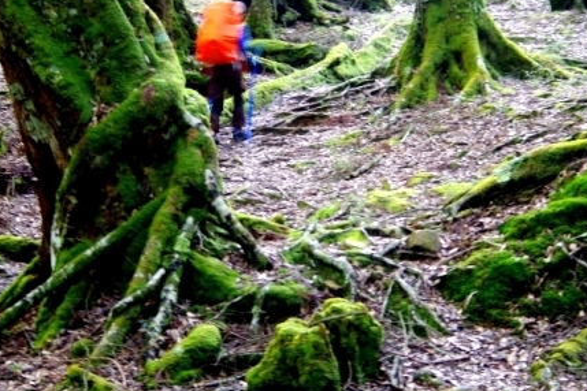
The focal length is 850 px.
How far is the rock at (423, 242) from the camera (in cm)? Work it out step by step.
Opposite edges: (405, 241), (441, 241)
True size ≈ 32.2 cm
Size in pixels = 441 − 405 = 36 px
Distance from the camera = focal length × true size / size in pixels = 850 × 32.2 / 36 = 760.3 cm
